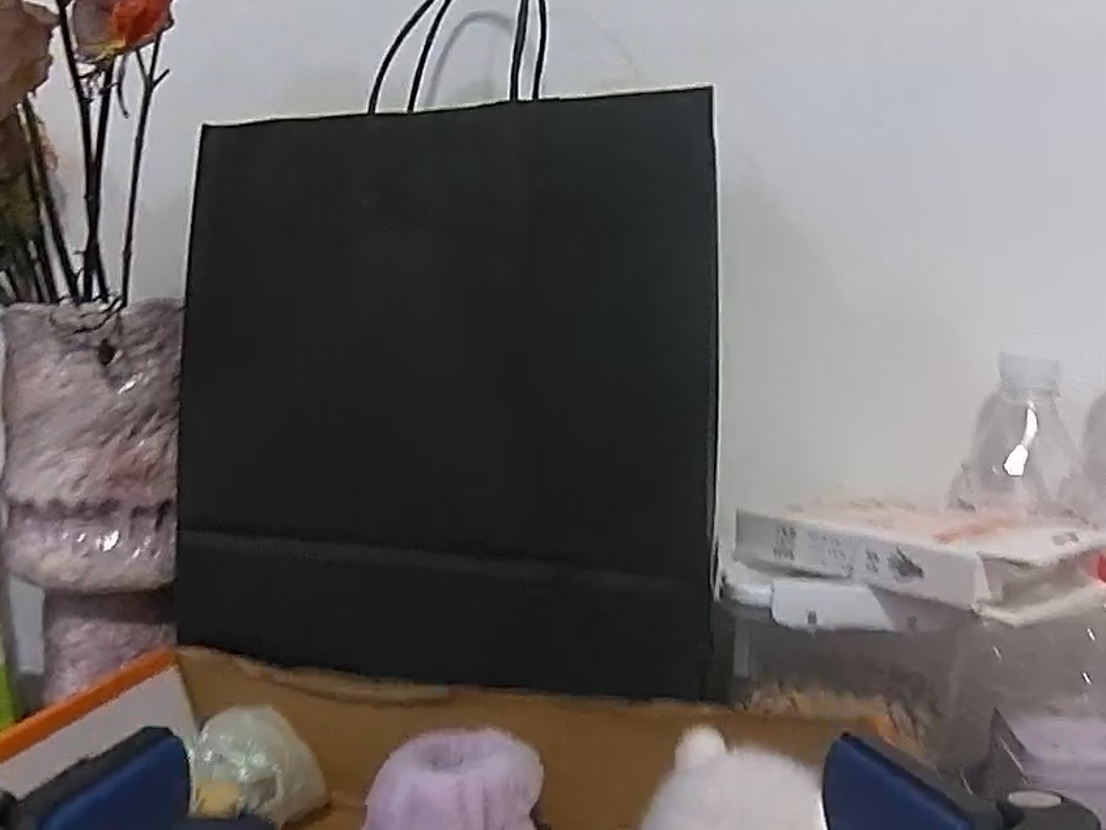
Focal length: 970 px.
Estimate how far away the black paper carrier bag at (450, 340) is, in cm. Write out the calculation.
Physical size ~ 25.1 cm
Edge pixels: (441, 681), (457, 108)
Apparent size = sqrt((457 - 441)**2 + (681 - 108)**2) = 573 px
Depth = focal length * physical size / apparent size = 970 * 25.1 / 573 = 42.5 cm
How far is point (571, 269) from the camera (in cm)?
38.6
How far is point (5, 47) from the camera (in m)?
0.35
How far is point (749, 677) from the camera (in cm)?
40.5
